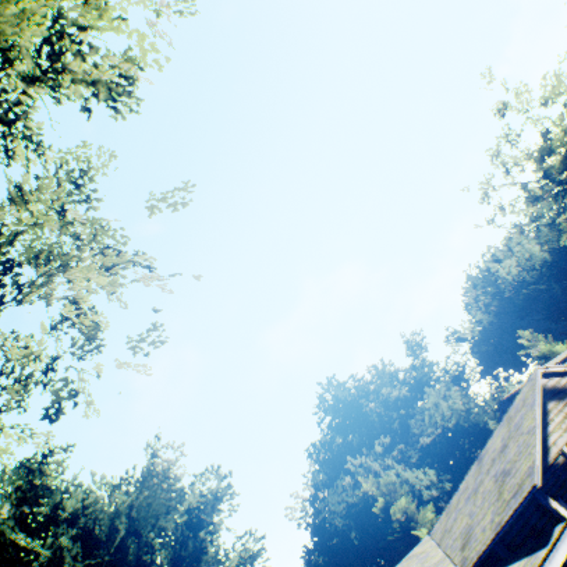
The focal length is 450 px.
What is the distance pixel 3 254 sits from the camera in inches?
301

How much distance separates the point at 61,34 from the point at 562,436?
635 inches

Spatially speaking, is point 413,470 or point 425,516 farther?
point 413,470

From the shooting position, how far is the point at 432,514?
37.5 metres

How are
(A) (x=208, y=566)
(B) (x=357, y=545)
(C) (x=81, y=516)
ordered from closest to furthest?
(C) (x=81, y=516), (A) (x=208, y=566), (B) (x=357, y=545)

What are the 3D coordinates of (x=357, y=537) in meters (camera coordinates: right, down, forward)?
(7.69, 25.75, 43.87)

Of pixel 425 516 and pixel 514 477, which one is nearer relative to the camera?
pixel 514 477

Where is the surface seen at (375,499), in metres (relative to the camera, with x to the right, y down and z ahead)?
(8.37, 19.31, 38.54)

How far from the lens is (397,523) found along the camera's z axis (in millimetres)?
36634

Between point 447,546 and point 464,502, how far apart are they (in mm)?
1751

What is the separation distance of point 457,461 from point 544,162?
120 ft

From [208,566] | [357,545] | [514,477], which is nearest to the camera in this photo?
[514,477]

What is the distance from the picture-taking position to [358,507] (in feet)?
142

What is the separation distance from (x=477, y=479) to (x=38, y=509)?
3314cm

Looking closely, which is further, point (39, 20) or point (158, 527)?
point (158, 527)

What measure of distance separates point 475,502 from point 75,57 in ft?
56.1

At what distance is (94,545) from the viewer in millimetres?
35536

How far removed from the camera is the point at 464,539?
14397 millimetres

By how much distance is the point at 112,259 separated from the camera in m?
8.11

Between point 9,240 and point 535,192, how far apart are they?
36.6 m

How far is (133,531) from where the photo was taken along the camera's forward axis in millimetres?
37991

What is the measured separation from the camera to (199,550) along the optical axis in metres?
35.8

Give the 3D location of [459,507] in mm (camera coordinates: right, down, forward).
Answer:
(7179, 9124, 17207)
